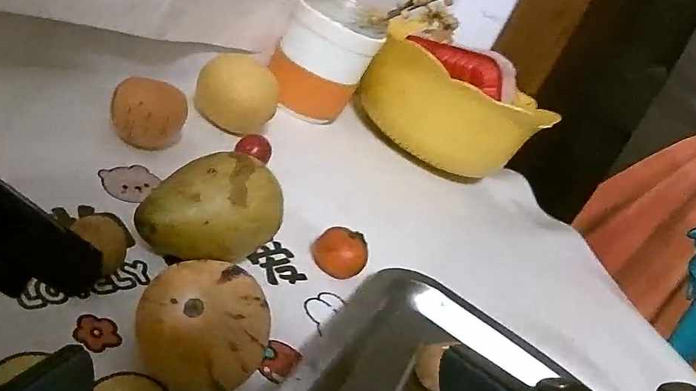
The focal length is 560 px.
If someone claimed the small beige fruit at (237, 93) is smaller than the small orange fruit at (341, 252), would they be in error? yes
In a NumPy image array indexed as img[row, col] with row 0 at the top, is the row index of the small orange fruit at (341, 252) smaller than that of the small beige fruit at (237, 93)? no
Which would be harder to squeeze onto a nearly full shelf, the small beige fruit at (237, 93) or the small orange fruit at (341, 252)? the small beige fruit
